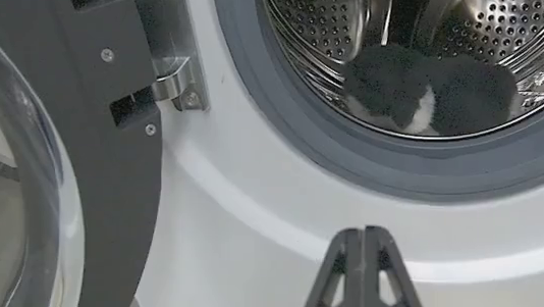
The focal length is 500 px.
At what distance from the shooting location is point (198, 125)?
1.449 ft

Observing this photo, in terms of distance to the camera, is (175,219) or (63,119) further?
(175,219)

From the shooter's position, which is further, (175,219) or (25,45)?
(175,219)

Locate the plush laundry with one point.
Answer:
[425, 94]

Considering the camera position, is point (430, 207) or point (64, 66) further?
point (430, 207)

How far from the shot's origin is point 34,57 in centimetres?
31.2

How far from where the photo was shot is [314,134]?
0.428m

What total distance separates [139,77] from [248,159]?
0.398 ft

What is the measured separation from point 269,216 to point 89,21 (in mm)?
216

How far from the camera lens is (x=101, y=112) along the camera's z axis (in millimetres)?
347

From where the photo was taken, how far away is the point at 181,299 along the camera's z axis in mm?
518

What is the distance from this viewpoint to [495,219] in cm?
42.2

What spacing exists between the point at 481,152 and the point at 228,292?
278mm

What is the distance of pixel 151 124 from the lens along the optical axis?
1.239 feet

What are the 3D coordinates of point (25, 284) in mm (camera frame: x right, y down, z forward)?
(-143, 77, 313)

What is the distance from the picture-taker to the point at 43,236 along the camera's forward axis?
29.5 centimetres

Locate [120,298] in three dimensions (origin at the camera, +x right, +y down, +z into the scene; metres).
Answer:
(-0.111, 0.107, 0.383)

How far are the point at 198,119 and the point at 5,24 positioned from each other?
0.537 feet
